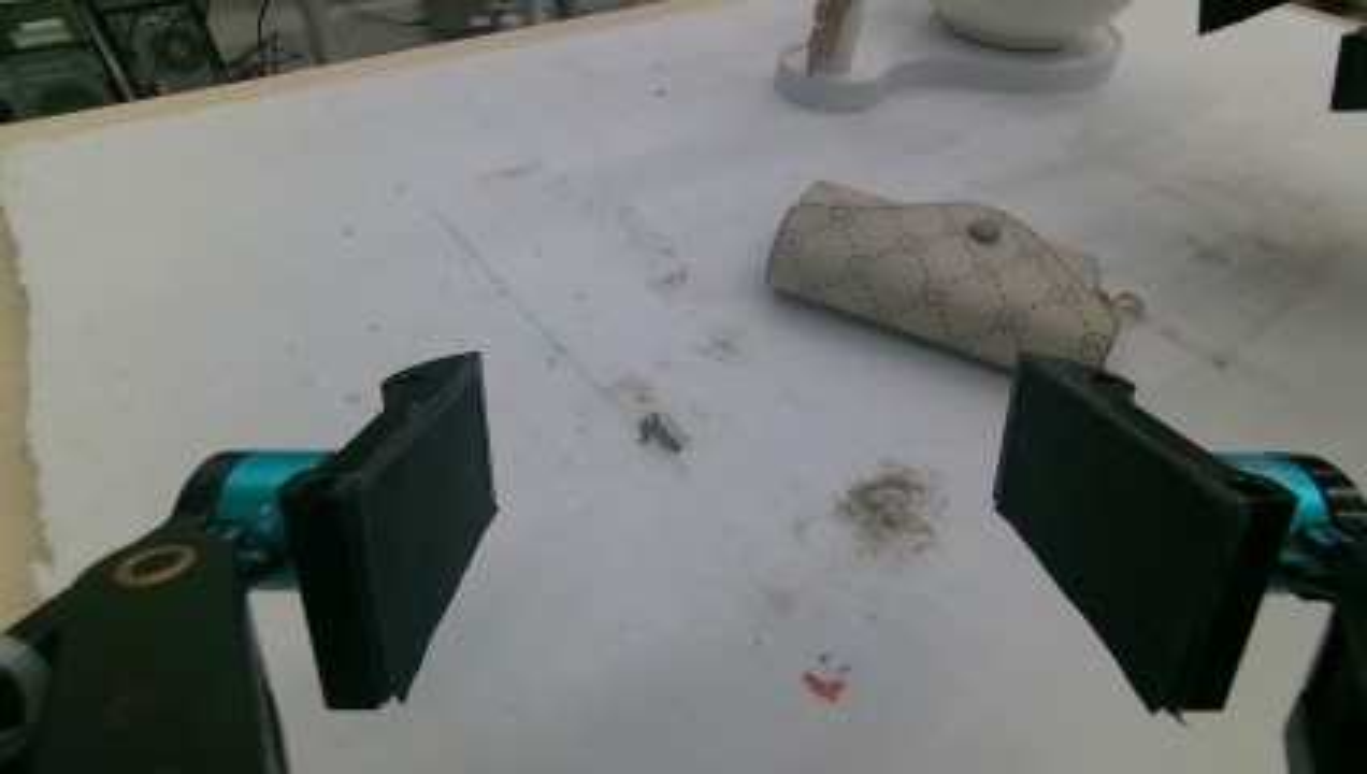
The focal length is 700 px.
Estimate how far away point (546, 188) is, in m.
0.293
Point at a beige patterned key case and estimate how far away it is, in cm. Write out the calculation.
Pixel: (943, 269)
Edges: (788, 215), (1117, 328)
Size in pixels = √((1117 − 788)² + (328 − 215)²) = 348 px
Real size ≈ 10.6 cm
Distance = focal length × real size ÷ size in pixels = 700 × 10.6 ÷ 348 = 21.3 cm
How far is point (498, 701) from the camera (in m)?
0.148
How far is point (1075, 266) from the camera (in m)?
0.232
